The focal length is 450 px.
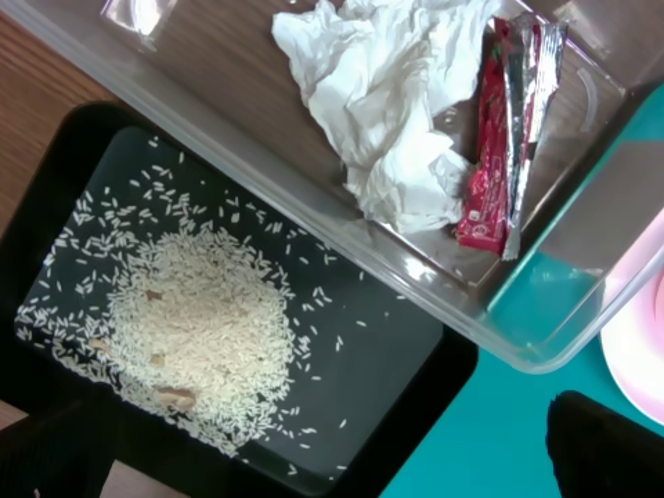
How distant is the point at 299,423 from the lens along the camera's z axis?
1.032 feet

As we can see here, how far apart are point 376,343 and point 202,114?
0.182m

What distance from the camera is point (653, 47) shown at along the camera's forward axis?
0.896 feet

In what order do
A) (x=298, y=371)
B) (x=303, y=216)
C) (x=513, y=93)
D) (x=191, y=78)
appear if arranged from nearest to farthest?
(x=303, y=216) < (x=513, y=93) < (x=191, y=78) < (x=298, y=371)

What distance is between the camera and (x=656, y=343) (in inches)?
11.93

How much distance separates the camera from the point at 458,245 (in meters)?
0.287

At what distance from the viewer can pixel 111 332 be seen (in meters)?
0.296

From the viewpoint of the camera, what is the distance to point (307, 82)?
0.845 feet

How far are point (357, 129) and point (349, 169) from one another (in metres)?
0.024

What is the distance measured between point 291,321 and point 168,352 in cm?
8.5

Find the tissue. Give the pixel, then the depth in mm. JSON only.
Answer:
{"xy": [392, 96], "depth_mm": 242}

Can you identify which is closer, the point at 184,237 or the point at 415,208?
the point at 415,208

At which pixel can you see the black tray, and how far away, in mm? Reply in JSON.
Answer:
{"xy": [447, 361], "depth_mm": 302}

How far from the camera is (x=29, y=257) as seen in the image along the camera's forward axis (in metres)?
0.279

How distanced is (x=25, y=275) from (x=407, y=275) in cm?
24.0

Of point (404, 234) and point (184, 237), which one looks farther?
point (184, 237)

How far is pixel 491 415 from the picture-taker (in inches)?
12.47

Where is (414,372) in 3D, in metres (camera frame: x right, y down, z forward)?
(0.057, 0.086, 0.310)

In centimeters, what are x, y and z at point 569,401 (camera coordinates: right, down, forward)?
(4.8, 3.1, 8.9)
